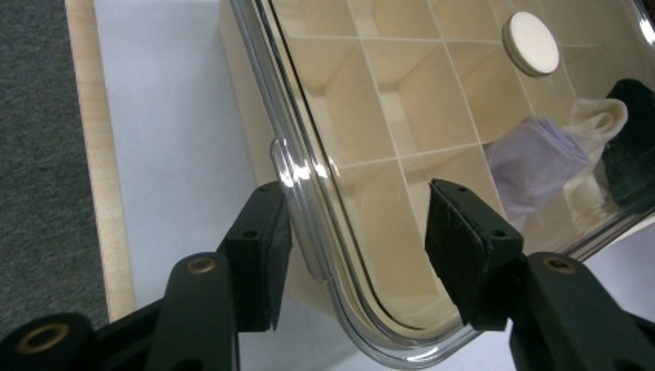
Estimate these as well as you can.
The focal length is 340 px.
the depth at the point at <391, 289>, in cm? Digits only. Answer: 17.3
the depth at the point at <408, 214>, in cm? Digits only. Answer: 15.5
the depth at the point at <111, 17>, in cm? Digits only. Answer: 16.9
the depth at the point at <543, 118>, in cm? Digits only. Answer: 17.0
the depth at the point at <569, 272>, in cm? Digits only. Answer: 6.5
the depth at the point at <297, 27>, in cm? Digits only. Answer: 21.0
